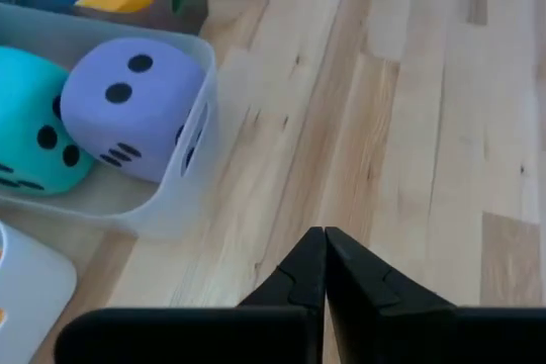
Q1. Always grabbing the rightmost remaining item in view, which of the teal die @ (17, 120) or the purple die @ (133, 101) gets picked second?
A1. The teal die

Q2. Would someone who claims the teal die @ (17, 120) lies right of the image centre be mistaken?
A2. Yes

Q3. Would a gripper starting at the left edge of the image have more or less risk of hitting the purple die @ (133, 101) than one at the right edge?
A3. More

